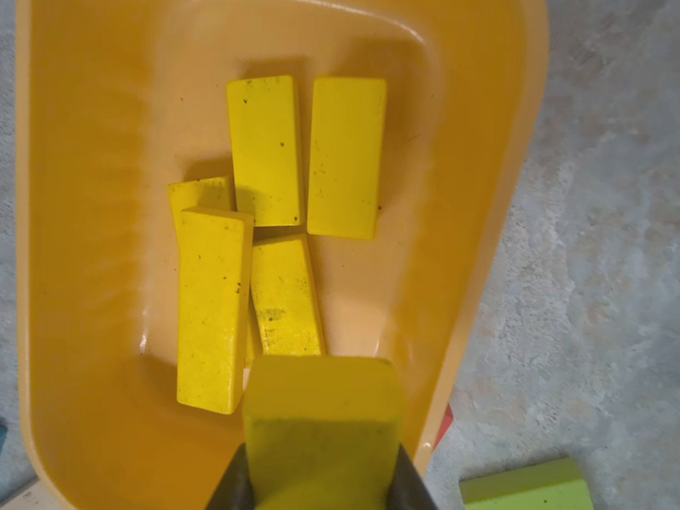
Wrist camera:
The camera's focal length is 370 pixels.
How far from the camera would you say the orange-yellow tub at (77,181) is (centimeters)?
14.6 centimeters from the camera.

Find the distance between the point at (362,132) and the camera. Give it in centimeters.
It's 14.3 centimeters away.

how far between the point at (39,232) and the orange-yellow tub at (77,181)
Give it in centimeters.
I get 2.4 centimeters.

